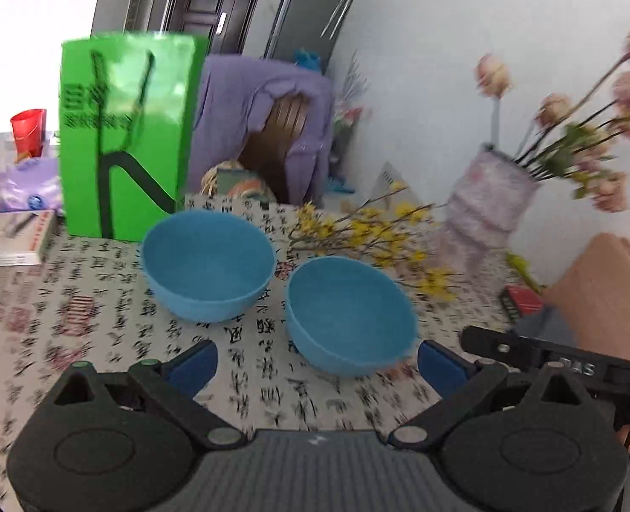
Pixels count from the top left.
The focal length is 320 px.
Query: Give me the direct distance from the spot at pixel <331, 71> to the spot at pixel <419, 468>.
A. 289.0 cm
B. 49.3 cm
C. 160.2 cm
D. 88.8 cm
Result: A. 289.0 cm
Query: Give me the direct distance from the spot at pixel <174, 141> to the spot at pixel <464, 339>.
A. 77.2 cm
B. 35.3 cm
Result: B. 35.3 cm
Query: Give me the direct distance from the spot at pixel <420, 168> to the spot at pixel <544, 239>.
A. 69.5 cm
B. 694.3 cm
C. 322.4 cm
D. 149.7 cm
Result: A. 69.5 cm
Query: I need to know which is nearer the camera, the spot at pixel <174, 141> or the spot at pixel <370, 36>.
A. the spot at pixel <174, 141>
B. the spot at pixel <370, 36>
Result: A. the spot at pixel <174, 141>
